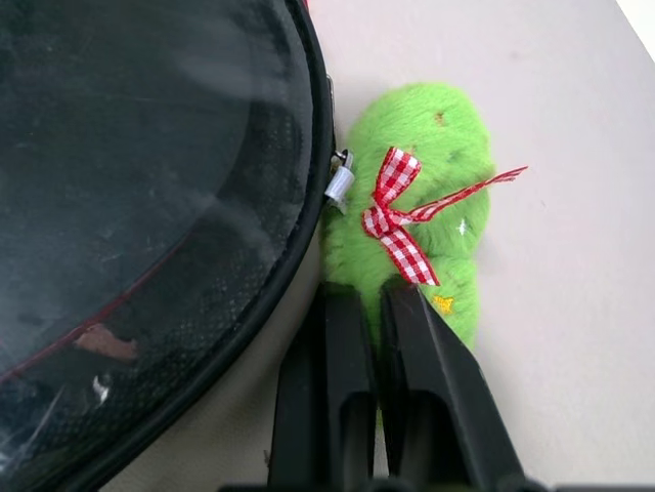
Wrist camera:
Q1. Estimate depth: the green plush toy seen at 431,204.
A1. 3.8 inches

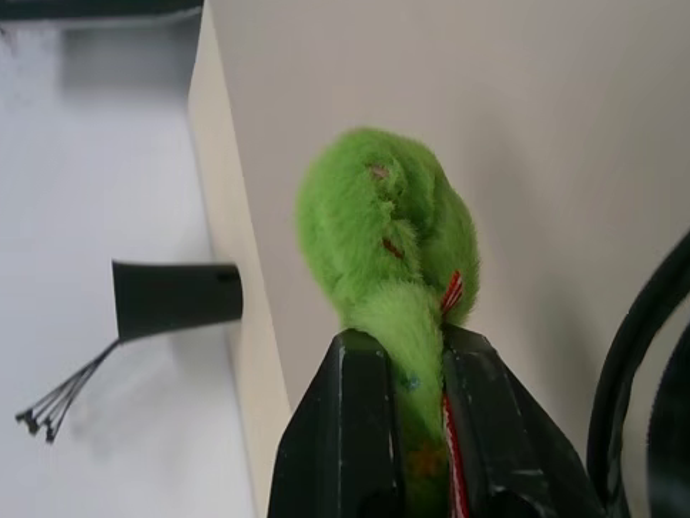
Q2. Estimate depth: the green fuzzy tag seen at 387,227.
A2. 3.7 inches

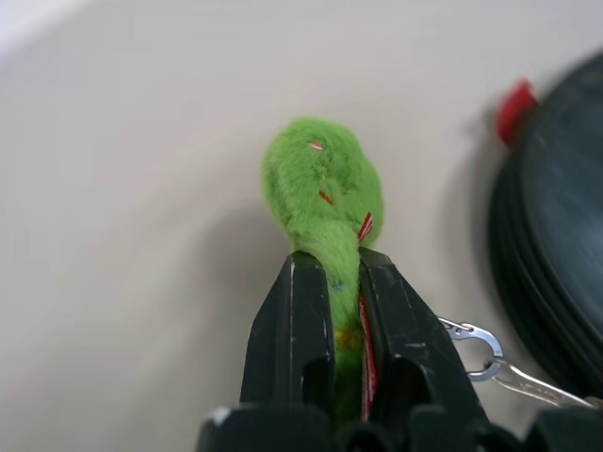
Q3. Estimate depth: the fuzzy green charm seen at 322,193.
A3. 3.9 inches

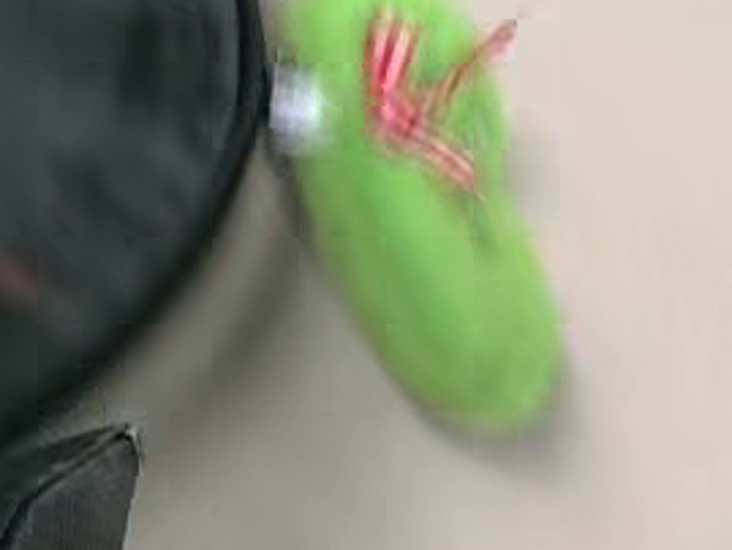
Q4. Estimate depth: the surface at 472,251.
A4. 7.6 inches

